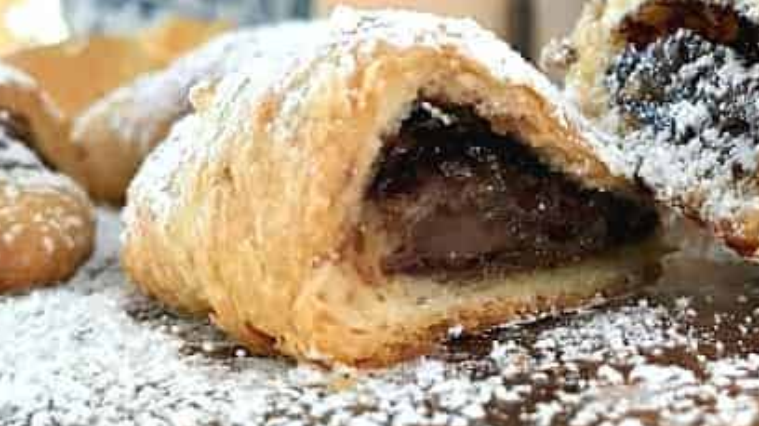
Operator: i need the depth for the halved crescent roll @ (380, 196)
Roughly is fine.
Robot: 27cm.
